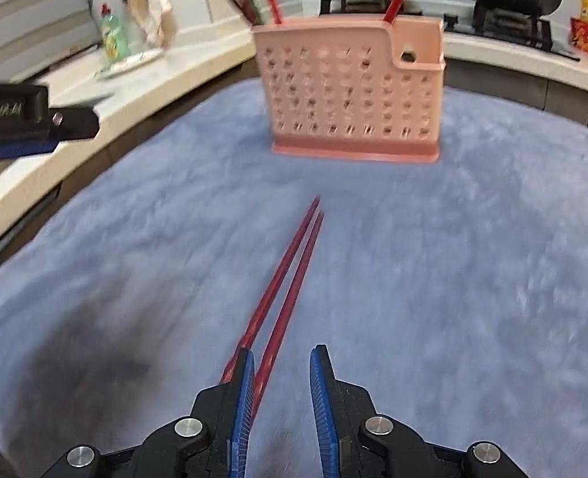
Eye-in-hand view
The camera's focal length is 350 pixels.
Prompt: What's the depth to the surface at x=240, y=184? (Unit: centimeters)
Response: Approx. 36 centimeters.

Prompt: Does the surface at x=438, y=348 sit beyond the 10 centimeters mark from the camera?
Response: Yes.

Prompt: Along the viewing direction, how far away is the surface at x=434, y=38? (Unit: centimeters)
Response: Approx. 30 centimeters.

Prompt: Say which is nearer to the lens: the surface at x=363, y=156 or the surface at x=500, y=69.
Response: The surface at x=363, y=156.

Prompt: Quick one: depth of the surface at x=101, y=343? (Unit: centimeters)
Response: Approx. 23 centimeters.

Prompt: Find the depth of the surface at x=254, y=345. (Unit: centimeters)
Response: Approx. 22 centimeters.

